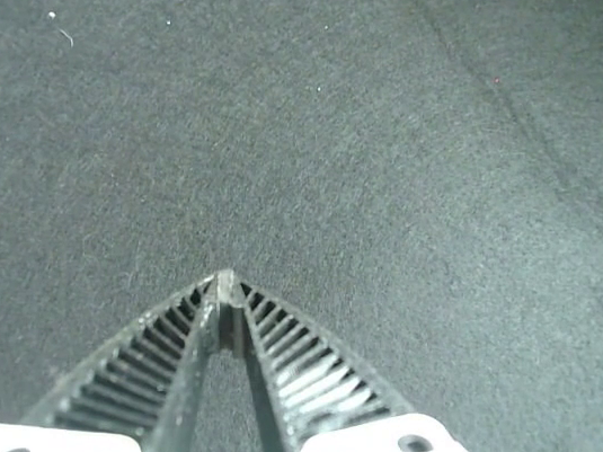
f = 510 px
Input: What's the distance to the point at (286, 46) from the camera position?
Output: About 0.228 m
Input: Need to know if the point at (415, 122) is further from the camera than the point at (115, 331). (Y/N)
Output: Y
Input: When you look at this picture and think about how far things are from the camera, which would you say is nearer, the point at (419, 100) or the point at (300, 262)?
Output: The point at (300, 262)
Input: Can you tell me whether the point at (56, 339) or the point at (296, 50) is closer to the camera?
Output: The point at (56, 339)
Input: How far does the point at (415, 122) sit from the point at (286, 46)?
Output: About 0.066 m
